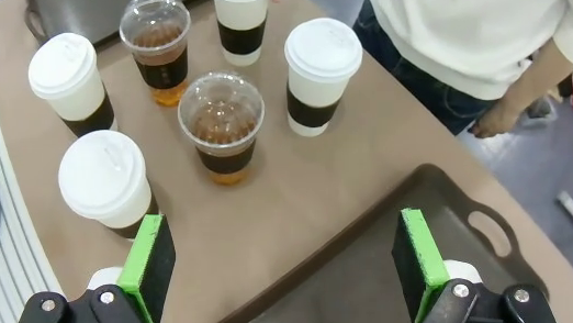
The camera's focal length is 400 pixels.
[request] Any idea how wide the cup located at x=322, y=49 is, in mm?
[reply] 77 millimetres
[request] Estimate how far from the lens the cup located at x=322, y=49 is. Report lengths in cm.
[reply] 44.0 centimetres
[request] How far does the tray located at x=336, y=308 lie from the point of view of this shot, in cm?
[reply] 44.1 centimetres
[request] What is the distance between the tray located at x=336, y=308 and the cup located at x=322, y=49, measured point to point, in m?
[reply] 0.309 metres
